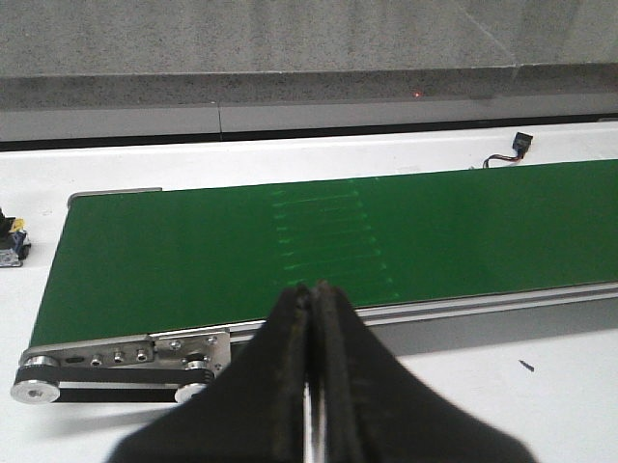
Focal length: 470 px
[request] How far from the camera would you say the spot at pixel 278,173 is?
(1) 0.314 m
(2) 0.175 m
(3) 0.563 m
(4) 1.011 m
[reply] (3) 0.563 m
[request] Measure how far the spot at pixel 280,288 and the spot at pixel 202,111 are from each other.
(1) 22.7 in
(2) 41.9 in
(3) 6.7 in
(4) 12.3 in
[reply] (4) 12.3 in
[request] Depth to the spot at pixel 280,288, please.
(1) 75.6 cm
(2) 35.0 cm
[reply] (2) 35.0 cm
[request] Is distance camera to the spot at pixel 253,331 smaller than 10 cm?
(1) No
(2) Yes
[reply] (1) No
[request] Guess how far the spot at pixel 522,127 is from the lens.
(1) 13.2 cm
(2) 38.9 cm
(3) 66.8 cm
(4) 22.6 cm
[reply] (3) 66.8 cm
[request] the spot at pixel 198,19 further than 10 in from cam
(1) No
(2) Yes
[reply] (2) Yes
